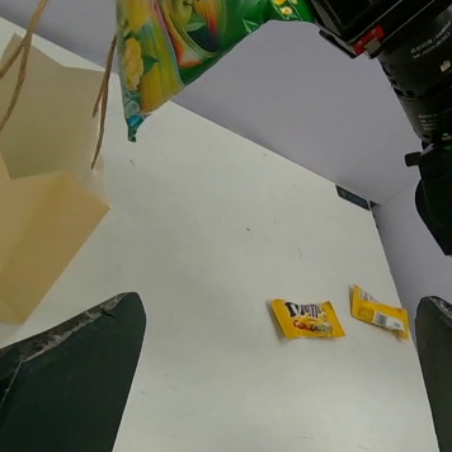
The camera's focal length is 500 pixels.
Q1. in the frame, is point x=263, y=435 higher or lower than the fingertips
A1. In the frame, point x=263, y=435 appears lower than the fingertips.

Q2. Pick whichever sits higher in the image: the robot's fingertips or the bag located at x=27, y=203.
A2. The bag located at x=27, y=203 is higher in the image.

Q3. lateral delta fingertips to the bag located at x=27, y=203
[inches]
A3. 7.1 in to the left.

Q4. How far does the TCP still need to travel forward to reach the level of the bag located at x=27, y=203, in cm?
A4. Close to 15.9 cm.

